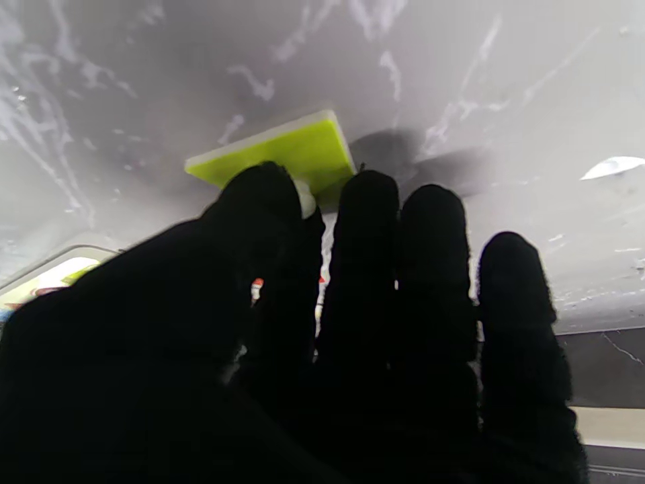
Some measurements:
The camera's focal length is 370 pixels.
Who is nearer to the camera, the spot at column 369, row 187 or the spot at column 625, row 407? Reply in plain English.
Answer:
Pretty sure it's the spot at column 369, row 187.
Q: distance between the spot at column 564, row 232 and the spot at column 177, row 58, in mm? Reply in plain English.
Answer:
Roughly 162mm in a straight line.
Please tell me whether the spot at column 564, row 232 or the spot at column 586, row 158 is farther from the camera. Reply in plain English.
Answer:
The more distant is the spot at column 564, row 232.
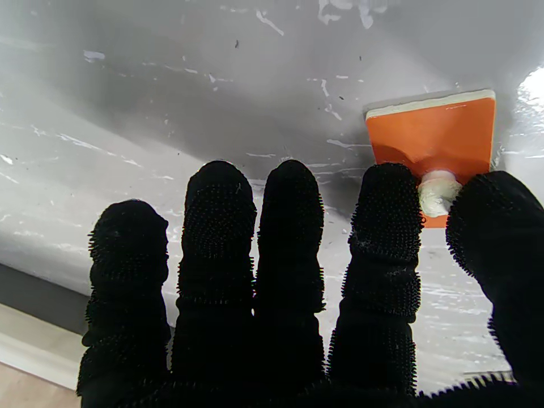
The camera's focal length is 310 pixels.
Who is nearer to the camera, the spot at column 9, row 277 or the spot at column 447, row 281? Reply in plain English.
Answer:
Pretty sure it's the spot at column 447, row 281.
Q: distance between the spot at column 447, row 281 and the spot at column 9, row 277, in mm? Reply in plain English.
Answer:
Roughly 538mm in a straight line.
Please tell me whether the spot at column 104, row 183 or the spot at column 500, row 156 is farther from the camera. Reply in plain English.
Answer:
The more distant is the spot at column 104, row 183.
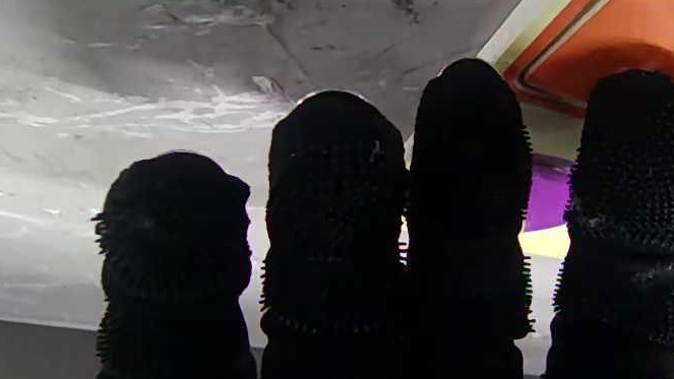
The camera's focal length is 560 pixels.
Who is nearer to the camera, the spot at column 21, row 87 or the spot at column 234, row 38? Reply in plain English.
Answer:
Pretty sure it's the spot at column 234, row 38.
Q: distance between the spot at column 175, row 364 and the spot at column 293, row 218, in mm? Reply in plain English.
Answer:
Roughly 33mm in a straight line.
